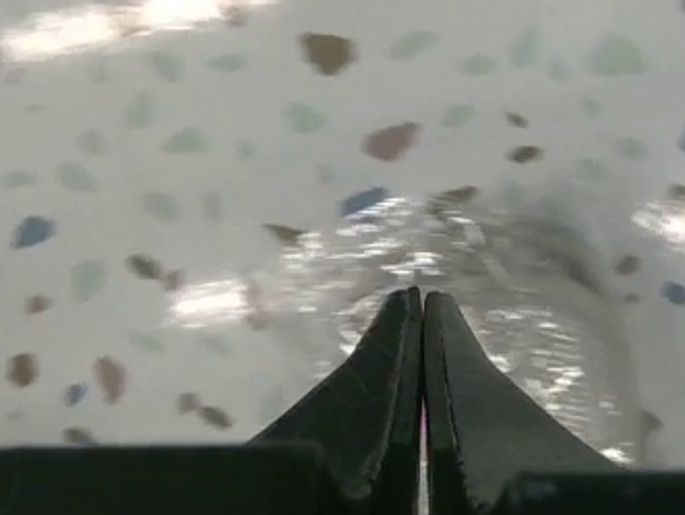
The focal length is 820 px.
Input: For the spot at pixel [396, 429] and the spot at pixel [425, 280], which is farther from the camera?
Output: The spot at pixel [425, 280]
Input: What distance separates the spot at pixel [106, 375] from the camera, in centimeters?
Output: About 34.5 cm
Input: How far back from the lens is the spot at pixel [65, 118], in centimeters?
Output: About 31.8 cm
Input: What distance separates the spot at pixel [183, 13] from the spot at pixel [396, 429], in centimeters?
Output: About 24.2 cm
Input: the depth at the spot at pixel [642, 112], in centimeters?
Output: About 26.5 cm
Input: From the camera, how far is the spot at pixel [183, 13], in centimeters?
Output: About 29.5 cm
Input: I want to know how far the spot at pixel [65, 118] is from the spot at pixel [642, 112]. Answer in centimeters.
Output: About 21.2 cm
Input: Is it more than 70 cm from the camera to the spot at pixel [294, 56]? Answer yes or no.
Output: No
